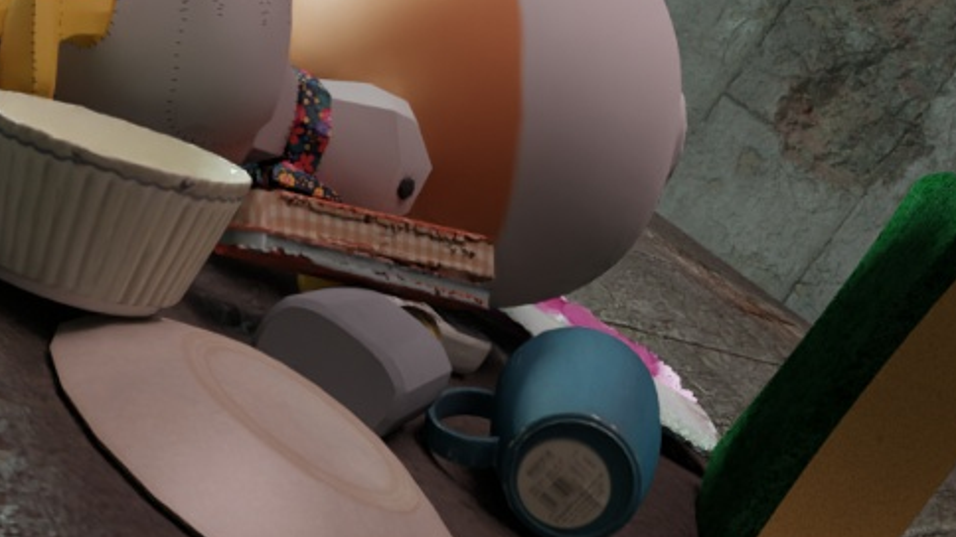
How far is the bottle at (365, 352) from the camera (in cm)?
84.8
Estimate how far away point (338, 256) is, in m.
0.86
